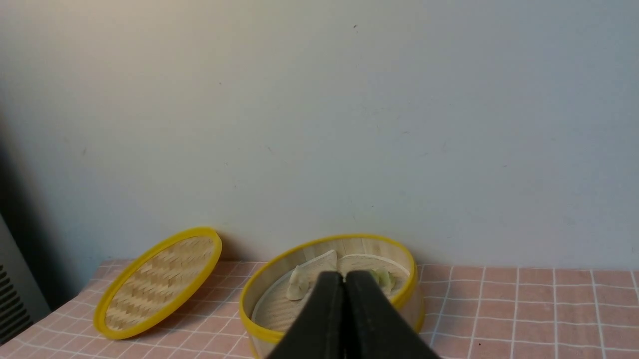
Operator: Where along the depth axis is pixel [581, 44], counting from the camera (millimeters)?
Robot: 542 mm.
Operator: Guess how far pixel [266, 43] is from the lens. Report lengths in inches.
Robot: 27.9 in.
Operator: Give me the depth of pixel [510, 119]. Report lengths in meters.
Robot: 0.610 m.
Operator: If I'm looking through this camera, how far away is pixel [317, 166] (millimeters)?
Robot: 766 mm.
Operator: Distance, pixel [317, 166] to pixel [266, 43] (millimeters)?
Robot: 213 mm.
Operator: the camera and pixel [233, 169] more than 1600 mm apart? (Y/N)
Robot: N.
